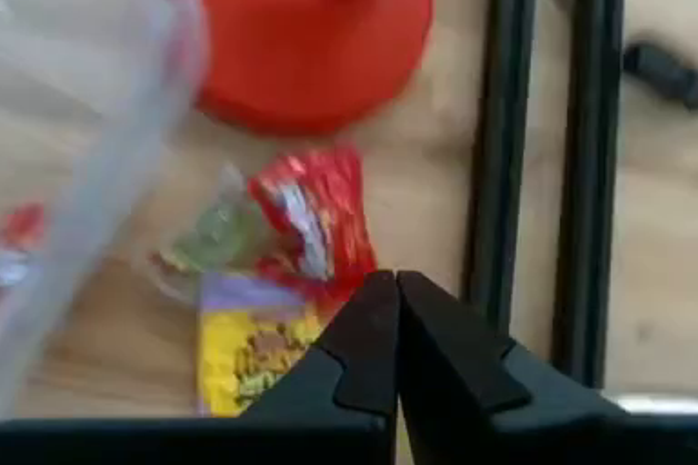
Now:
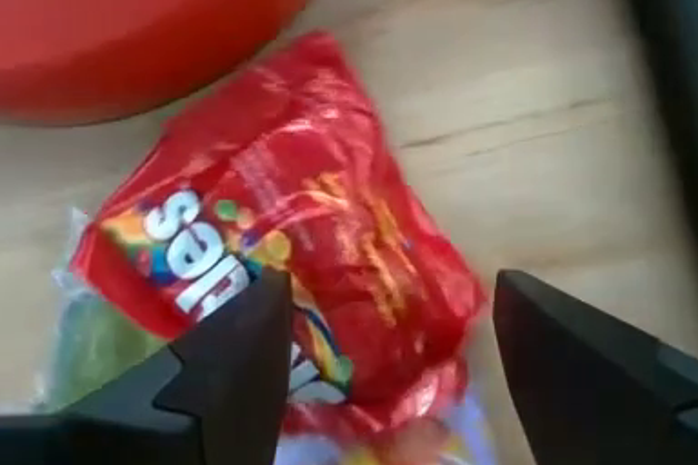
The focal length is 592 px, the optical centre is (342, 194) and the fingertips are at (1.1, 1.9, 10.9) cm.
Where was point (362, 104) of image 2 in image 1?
[359, 176]
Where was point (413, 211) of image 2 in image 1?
[364, 222]
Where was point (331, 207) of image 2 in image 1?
[343, 210]
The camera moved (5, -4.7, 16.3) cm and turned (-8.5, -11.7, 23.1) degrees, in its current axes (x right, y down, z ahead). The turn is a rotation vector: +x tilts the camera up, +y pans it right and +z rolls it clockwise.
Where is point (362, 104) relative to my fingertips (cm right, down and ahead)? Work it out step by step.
Same point in image 1: (359, 176)
Lens distortion: small
Without the rotation = (359, 176) rotated by (8.5, 11.7, -23.1) degrees = (454, 57)
Shift in x = 454 - 362 = 92 px
Pixels from centre = 454 - 342 = 112 px
Depth = (focal length * move right - pixels from centre * move ahead) / shift = (592 * 5 - 112 * 16.3) / 92 = (2960 - 1825.6) / 92 = 1134.4 / 92 = 12.3 cm
Right of the camera = (x - centre x) * depth / focal length = (362 - 342) * 12.3 / 592 = 0.4 cm
Down from the camera = (y - centre y) * depth / focal length = (104 - 194) * 12.3 / 592 = -1.9 cm
Offset = (right, down, depth) - fingertips = (0.4, -1.9, 12.3) - (1.1, 1.9, 10.9) = (-0.7, -3.8, 1.4) cm
Would closing now pinch that exact spot? no
